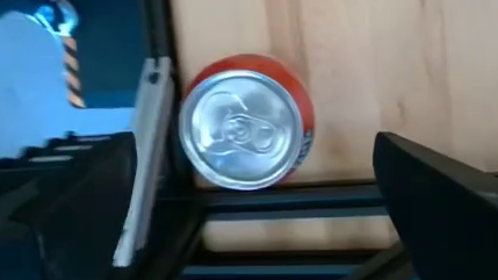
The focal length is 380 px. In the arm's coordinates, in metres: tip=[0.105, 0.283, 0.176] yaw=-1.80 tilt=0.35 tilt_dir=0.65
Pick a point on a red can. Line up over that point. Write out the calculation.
Red can: at (246, 116)
Where the gripper would land: (284, 112)
Error right in the picture ≈ -0.016 m
Error up in the picture ≈ -0.002 m
Picture right, in the arm's axes = (cos(yaw), sin(yaw)) = (cos(-1.80), sin(-1.80)) = (-0.227, -0.974)
Picture up, in the arm's axes = (-sin(yaw), cos(yaw)) = (0.974, -0.227)
Move = error right * picture right + error up * picture up = -0.016 * (-0.227, -0.974) + (-0.002) * (0.974, -0.227) = (0.002, 0.016) m
Goal = tip + move = (0.105, 0.283) + (0.002, 0.016) = (0.107, 0.299) m
Length of the move = sqrt(0.002^2 + 0.016^2) = 0.016 m
Lined up already (within 0.02 m)? 0.016 < 0.02, so yes
